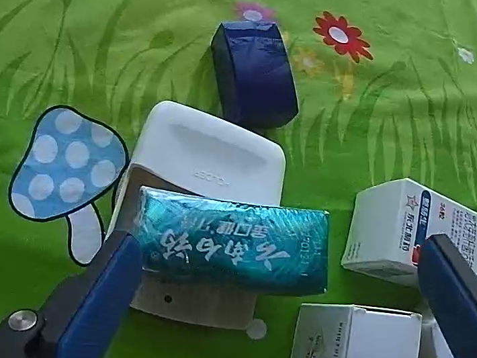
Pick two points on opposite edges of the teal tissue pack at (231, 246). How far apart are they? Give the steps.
Physical size ≈ 2.9 cm
Endpoints: (226, 286), (237, 203)
Size in pixels = √((237 − 226)² + (286 − 203)²) = 84 px
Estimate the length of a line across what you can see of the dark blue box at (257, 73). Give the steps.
Physical size ≈ 3.5 cm
Endpoints: (216, 82), (291, 67)
Size in pixels = √((291 − 216)² + (82 − 67)²) = 76 px
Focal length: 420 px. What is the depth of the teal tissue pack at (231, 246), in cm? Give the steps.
Depth = focal length × physical size ÷ size in pixels = 420 × 2.9 ÷ 84 = 14.5 cm
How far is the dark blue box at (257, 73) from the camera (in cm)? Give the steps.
Depth = focal length × physical size ÷ size in pixels = 420 × 3.5 ÷ 76 = 19.3 cm
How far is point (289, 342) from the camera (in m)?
0.171
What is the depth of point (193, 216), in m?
0.137
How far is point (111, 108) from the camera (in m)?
0.173
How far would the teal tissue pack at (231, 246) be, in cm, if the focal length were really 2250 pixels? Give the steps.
Depth = focal length × physical size ÷ size in pixels = 2250 × 2.9 ÷ 84 = 77.7 cm
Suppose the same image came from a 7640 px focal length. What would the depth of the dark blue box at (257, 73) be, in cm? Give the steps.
Depth = focal length × physical size ÷ size in pixels = 7640 × 3.5 ÷ 76 = 351.8 cm
